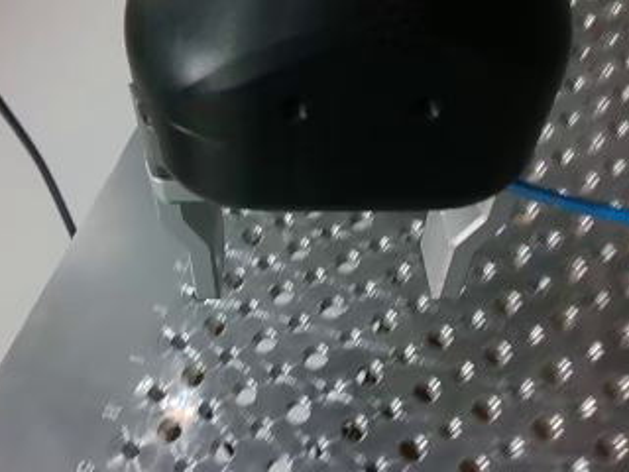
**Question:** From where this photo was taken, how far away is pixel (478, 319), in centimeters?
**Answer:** Roughly 22.2 centimeters from the viewpoint.

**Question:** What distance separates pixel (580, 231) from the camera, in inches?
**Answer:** Roughly 9.3 inches.

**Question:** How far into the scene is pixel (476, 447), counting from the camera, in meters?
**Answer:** About 0.201 meters.

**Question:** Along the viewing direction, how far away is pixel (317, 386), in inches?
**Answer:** I'd estimate 8.3 inches.

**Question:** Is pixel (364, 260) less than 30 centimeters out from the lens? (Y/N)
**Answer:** Y

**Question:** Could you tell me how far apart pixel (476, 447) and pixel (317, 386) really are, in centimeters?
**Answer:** Straight line: 5.7 centimeters.

